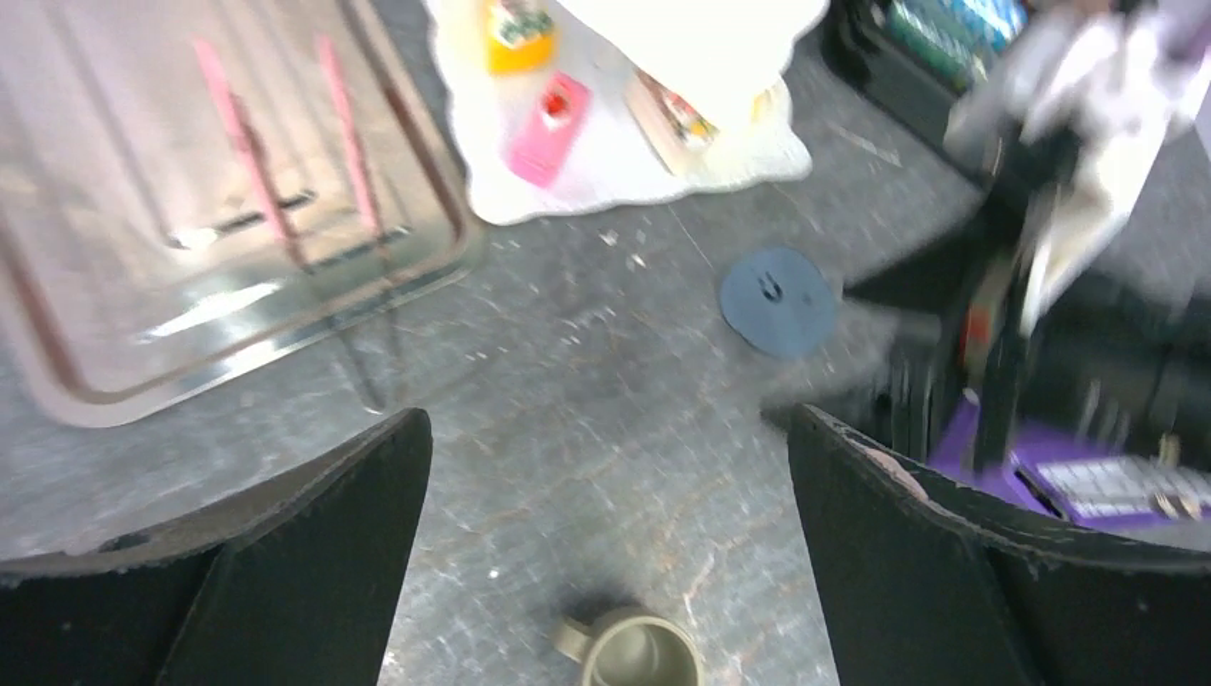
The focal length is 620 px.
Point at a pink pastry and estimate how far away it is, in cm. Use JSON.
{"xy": [540, 149], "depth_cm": 38.8}
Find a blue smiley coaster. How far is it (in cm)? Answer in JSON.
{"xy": [776, 293], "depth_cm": 44.8}
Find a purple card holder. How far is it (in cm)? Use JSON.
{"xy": [1061, 478], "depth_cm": 37.4}
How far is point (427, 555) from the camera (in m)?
0.361
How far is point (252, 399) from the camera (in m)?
0.356
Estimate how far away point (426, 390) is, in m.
0.379
